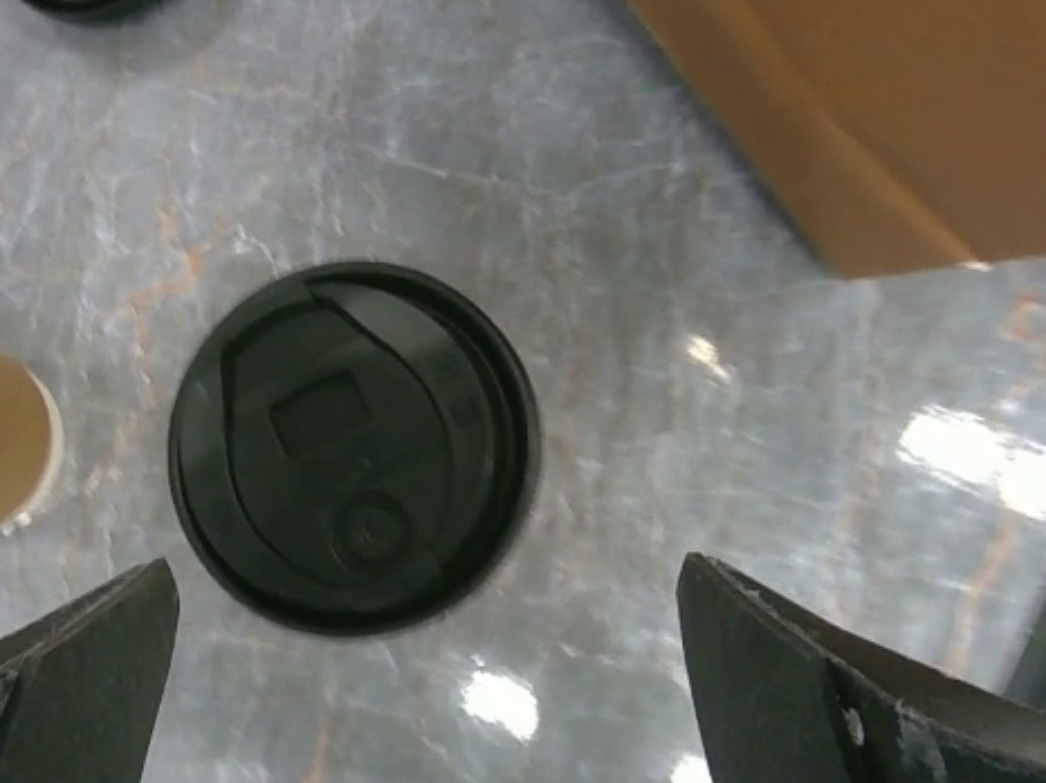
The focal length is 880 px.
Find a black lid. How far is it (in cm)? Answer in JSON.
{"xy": [355, 436], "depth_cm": 19.2}
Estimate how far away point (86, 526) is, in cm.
31.4
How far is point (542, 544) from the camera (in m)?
0.29
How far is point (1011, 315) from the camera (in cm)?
26.8
